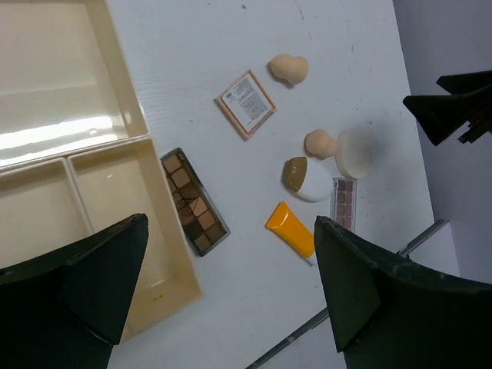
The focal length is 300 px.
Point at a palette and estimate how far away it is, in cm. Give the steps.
Position in the image: (205, 230)
Edge pixels: (162, 157), (214, 246)
Span in the image = sqrt((214 - 162)**2 + (246 - 157)**2) = 103 px
True span ~ 12.8 cm
Distance from the camera = focal length * true span / span in the image = 300 * 12.8 / 103 = 37.3 cm
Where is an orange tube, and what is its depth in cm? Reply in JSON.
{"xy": [284, 223], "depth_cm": 43.8}
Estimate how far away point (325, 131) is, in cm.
50.3
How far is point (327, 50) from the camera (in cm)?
50.9
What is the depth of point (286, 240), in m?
0.444
